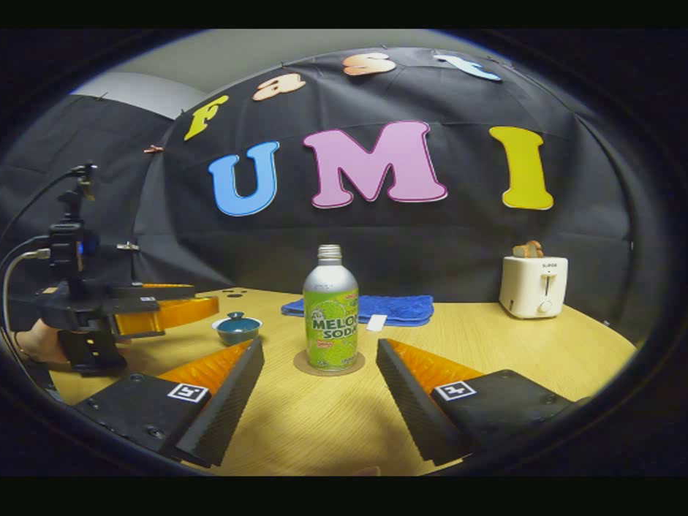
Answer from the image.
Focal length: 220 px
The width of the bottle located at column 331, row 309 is 6.2 centimeters.
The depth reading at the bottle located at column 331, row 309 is 23.6 centimeters.
